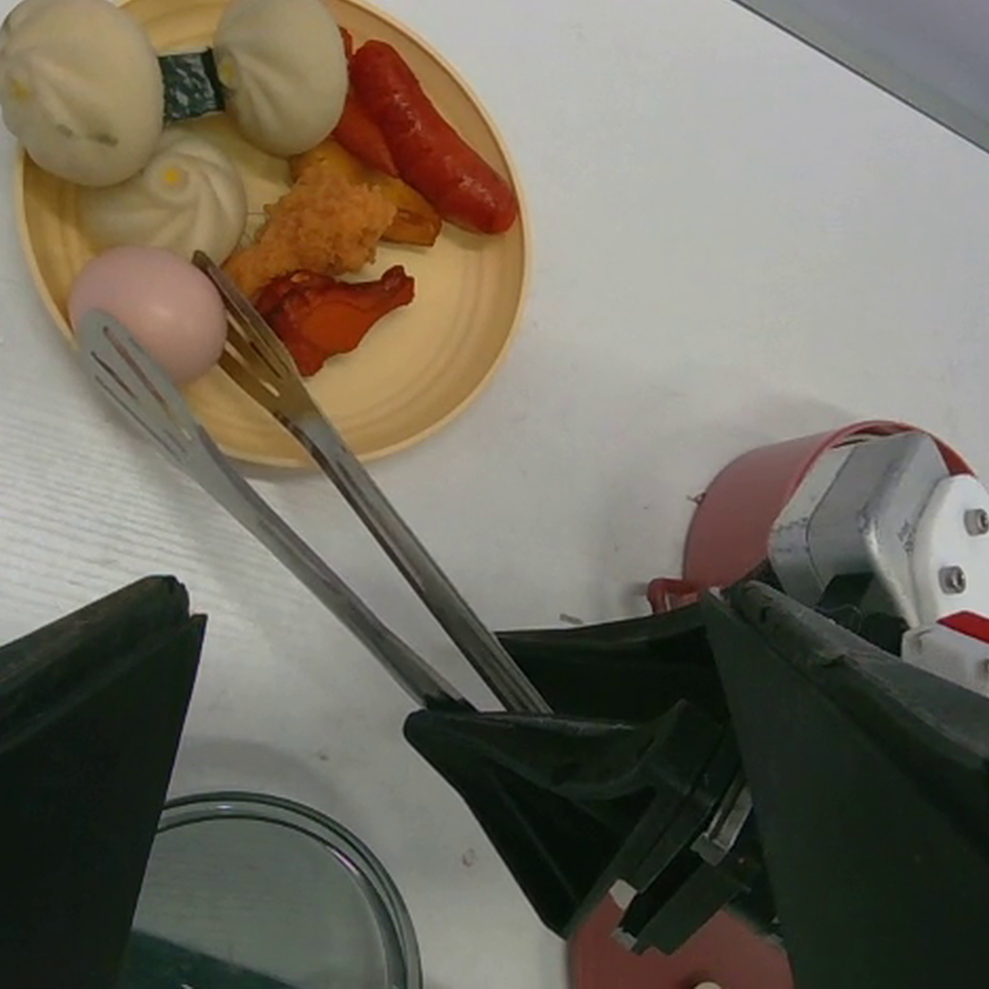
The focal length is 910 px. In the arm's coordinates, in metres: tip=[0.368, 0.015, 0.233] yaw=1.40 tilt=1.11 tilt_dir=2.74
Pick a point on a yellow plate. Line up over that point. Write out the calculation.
Yellow plate: at (390, 390)
Spot straight below the gripper: (230, 629)
Offset right in the image ≈ 0.058 m
Offset up in the image ≈ 0.099 m
Image right, in the arm's axes = (cos(yaw), sin(yaw)) = (cos(1.40), sin(1.40)) = (0.170, 0.985)
Image up, in the arm's axes = (-sin(yaw), cos(yaw)) = (-0.985, 0.170)
Move = offset right · image right + offset up · image up = 0.058 · (0.170, 0.985) + 0.099 · (-0.985, 0.170) = (-0.088, 0.074) m
Goal = tip + move = (0.368, 0.015) + (-0.088, 0.074) = (0.280, 0.089) m
Distance to move = √((-0.088)² + 0.074²) = 0.115 m
Already lined up (within 0.02 m)? 0.115 ≥ 0.02, so no
